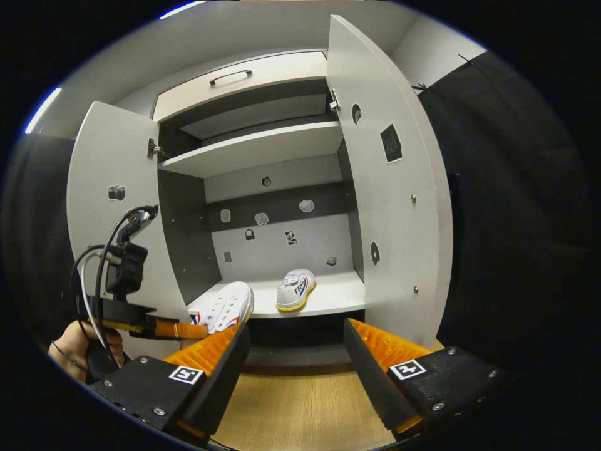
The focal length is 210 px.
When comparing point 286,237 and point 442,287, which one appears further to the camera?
point 286,237

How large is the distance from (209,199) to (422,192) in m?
0.700

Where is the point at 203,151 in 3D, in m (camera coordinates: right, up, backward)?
(-0.242, 0.212, -0.429)

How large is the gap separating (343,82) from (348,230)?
1.662 ft

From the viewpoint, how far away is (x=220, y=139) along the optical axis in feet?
2.179

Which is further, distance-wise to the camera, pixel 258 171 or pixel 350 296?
pixel 258 171

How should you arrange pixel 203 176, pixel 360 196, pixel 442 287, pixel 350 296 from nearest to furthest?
pixel 442 287
pixel 360 196
pixel 350 296
pixel 203 176

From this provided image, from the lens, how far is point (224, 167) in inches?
23.82

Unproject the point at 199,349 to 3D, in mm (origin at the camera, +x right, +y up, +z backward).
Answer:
(-63, -88, -90)

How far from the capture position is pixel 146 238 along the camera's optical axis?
0.364 meters

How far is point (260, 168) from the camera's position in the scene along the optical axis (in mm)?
667

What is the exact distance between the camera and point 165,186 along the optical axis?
1.513 feet

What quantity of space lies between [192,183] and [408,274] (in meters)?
0.678

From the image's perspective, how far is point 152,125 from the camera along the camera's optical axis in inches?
14.99

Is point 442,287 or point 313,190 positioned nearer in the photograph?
point 442,287

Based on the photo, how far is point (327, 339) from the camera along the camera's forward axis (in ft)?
1.782

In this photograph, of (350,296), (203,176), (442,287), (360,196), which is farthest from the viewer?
(203,176)

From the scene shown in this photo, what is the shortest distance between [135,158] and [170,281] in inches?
14.44

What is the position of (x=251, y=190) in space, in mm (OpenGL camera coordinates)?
(-171, 139, -675)

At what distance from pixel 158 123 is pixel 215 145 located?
9.57 inches

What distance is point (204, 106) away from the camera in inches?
16.87

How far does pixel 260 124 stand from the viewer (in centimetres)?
64.0

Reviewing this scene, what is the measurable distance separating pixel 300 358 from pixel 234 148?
0.690 meters
